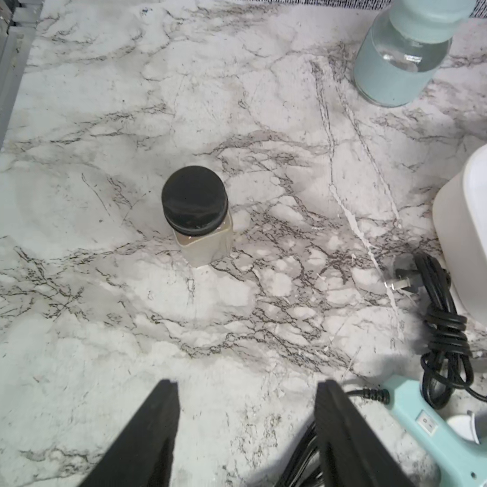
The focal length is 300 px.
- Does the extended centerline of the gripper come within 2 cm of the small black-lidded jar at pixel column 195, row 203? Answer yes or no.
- no
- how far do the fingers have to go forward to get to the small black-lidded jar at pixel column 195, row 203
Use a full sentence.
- Projected onto the approach axis, the distance from the fingertips to the small black-lidded jar at pixel column 195, row 203 comes to 11.3 cm.
